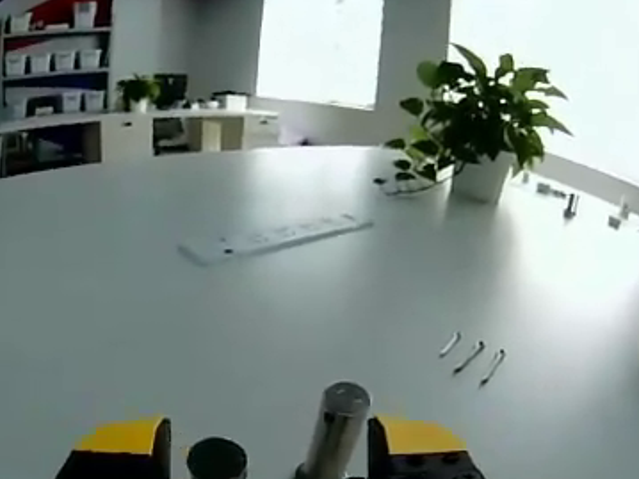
Query: Is the spot at pixel [301, 70] less than 5000 mm out from the lens? Reply YES or NO.
Result: YES
Query: From where this photo was taken, how far away is the plant at [479, 116]? Answer in a sentence.
Result: It's about 756 mm away.
Query: What's the as-the-crow-flies distance from the spot at pixel [401, 462] to the spot at pixel [107, 211]? Answer in a sentence.
Result: It comes to 518 mm.
Query: what is distance of the spot at pixel [401, 462] to the camera
Tell me briefly.
Result: Roughly 80 mm.
Query: Compute the norm of the vector from the spot at pixel [91, 186] to the plant at [479, 116]. Tell me briefly.
Result: Best guess: 805 mm.
